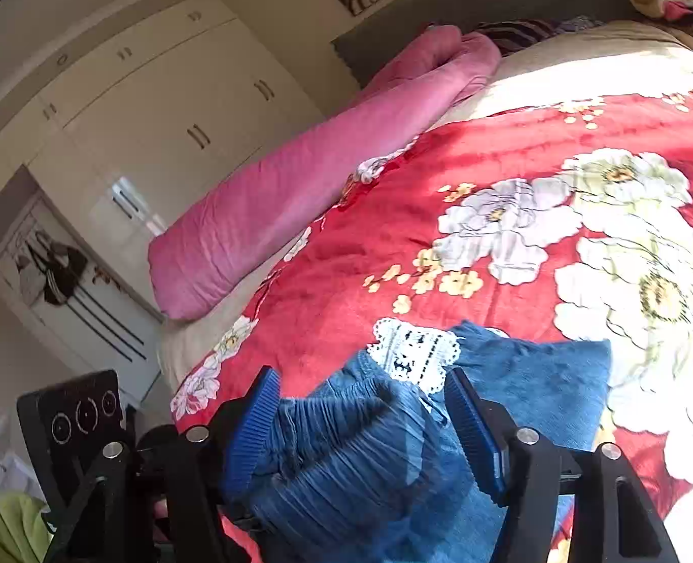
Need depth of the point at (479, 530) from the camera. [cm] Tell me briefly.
About 10.7 cm from the camera.
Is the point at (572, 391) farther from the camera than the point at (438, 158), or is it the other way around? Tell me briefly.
Farther: the point at (438, 158)
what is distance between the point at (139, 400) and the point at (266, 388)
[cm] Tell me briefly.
Estimated: 311.7 cm.
